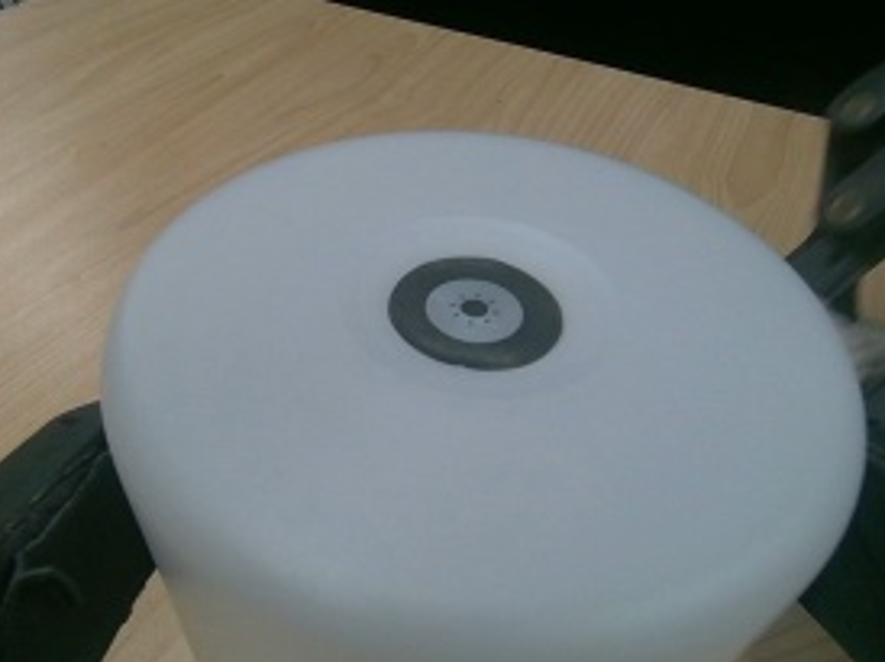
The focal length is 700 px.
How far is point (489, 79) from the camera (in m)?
0.403
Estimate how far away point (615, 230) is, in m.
0.081
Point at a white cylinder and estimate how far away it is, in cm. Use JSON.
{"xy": [486, 405], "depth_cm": 6.3}
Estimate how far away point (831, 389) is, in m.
0.066
